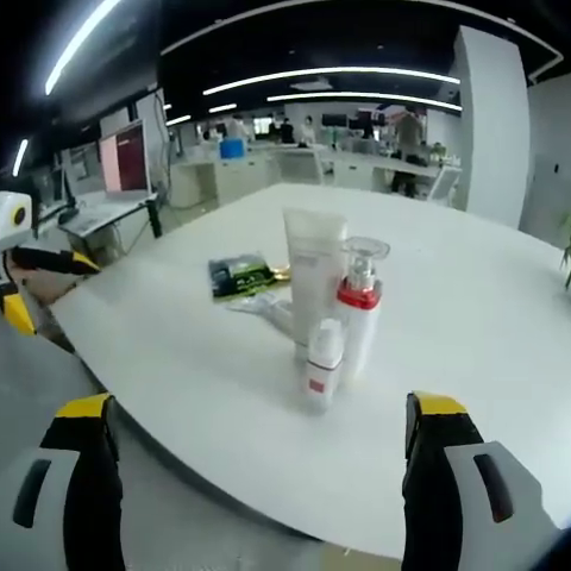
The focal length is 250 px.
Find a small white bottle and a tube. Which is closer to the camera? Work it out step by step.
Small white bottle: at (327, 336), depth ~ 18.9 cm
Tube: at (317, 234), depth ~ 21.5 cm
Comparison: 18.9 < 21.5
Closer: small white bottle
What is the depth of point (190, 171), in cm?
338.4
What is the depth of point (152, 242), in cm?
71.3
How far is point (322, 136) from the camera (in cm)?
428.2
